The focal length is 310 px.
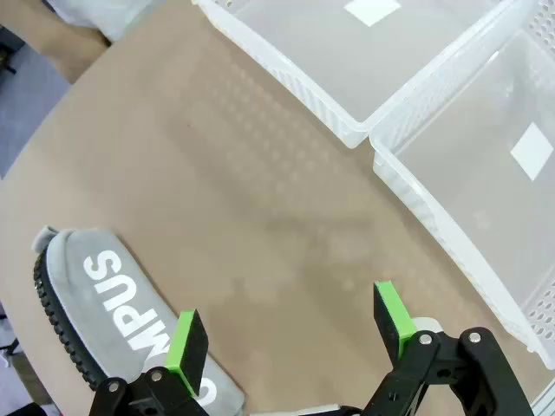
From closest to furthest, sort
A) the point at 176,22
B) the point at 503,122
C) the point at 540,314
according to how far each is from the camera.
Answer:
the point at 540,314 < the point at 503,122 < the point at 176,22

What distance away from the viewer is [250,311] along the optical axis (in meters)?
0.244

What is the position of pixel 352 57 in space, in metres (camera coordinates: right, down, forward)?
(0.065, -0.139, 0.253)

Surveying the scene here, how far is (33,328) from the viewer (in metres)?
0.273

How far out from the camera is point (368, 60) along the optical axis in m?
0.251

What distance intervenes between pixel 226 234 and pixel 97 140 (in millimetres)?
174

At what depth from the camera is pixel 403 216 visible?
0.775 ft

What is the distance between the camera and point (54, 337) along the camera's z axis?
0.267 meters

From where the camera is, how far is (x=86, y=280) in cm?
20.4

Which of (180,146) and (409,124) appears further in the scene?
(180,146)

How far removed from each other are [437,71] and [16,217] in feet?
1.484

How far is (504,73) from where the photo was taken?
0.232 m

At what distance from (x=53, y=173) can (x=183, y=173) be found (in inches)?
6.76

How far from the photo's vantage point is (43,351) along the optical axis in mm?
268

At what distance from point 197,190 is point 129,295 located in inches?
4.12

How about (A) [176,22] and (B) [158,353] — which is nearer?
(B) [158,353]

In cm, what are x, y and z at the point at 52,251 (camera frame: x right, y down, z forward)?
(-16.6, 2.9, 18.8)

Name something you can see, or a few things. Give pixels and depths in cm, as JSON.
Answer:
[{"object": "grey pouch", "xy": [104, 295], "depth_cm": 21.2}]
